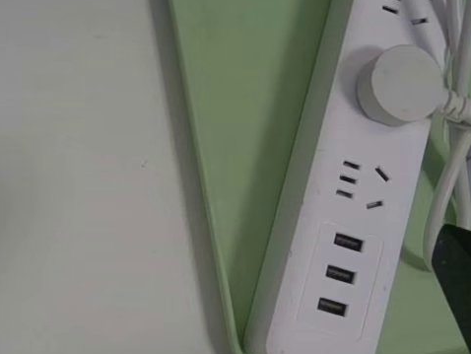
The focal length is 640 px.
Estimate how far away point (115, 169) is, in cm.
28.7
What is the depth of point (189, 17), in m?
0.295
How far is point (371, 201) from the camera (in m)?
0.269
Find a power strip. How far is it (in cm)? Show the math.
Pixel: (333, 250)
Opposite edges: (302, 114), (424, 146)
Span in pixels = √((424 − 302)² + (146 − 114)²) = 126 px
Physical span ≈ 5.4 cm
Distance = focal length × physical span / span in pixels = 640 × 5.4 / 126 = 27.4 cm
